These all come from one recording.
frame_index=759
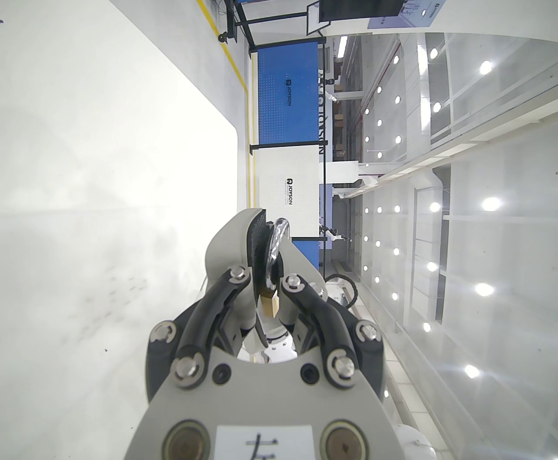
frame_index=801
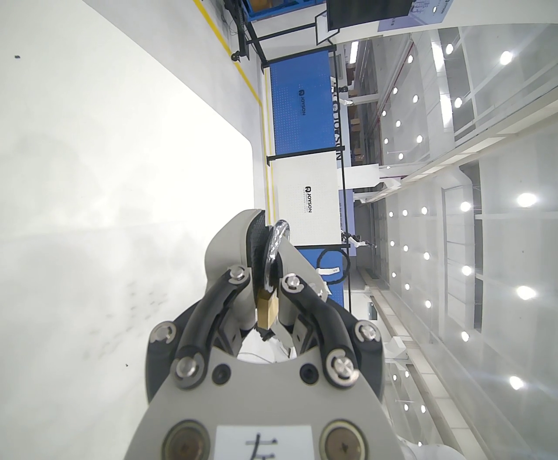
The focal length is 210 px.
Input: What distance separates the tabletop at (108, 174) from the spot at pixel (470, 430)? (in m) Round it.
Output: About 5.9 meters apart.
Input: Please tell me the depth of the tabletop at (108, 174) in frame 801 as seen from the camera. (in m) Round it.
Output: Estimated at 0.2 meters.
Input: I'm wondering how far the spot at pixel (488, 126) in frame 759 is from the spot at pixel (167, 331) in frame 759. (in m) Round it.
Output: My estimate is 3.9 meters.
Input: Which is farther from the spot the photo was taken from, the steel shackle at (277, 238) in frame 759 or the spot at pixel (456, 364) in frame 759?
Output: The spot at pixel (456, 364) in frame 759, it's more distant.
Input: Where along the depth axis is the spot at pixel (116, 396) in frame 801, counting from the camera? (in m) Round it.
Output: Roughly 0.2 meters from the viewpoint.
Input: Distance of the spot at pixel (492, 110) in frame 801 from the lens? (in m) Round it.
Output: Estimated at 2.7 meters.
